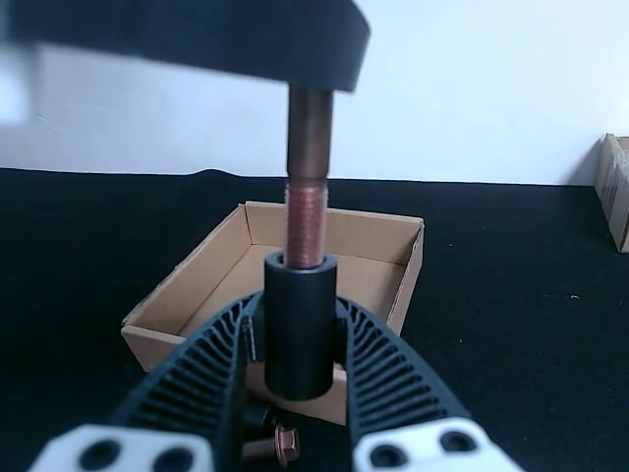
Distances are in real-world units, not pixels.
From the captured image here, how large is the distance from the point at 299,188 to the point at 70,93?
575 millimetres

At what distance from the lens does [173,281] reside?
1.027 feet

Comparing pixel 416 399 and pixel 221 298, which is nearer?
pixel 416 399

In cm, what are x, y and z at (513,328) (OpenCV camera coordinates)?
(12.1, 6.0, 28.6)

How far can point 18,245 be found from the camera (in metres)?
0.460

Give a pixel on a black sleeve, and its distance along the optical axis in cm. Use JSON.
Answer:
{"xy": [300, 339], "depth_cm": 11.6}

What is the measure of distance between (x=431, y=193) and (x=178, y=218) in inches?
10.43

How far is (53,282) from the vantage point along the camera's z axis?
0.393 meters

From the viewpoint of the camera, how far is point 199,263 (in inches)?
13.18

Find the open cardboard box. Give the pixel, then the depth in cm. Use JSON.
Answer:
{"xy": [339, 237], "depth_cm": 37.0}

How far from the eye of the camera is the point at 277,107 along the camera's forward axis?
19.17 inches

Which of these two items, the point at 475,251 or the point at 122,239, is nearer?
the point at 475,251

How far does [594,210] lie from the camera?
38.9 centimetres

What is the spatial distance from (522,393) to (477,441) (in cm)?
19.5

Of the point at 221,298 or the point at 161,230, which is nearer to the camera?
the point at 221,298

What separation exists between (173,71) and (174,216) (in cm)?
16.7

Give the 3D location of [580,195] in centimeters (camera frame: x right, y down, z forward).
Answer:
(23.7, -3.8, 41.4)

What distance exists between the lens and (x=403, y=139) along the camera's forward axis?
18.19 inches

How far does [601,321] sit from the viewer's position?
0.282 m
